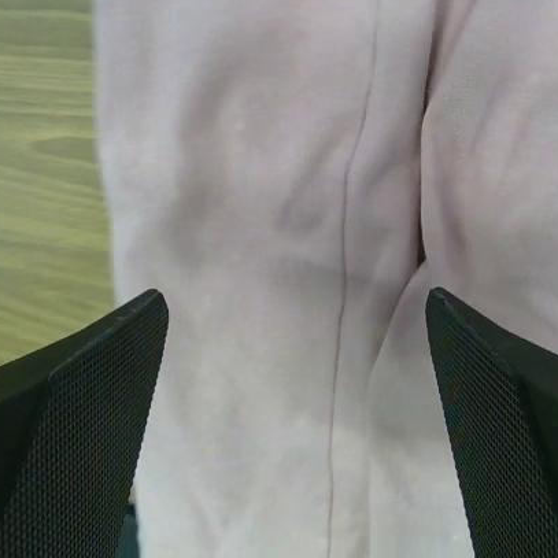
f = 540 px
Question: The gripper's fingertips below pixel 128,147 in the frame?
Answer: Yes.

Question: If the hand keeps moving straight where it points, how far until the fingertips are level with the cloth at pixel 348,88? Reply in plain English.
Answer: The cloth at pixel 348,88 lies ahead of the gripper tips, along the gripper axis, by 3 in.

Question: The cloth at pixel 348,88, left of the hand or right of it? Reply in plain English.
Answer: The cloth at pixel 348,88 lies to the gripper's right.

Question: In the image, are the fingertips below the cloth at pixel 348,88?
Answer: Yes.

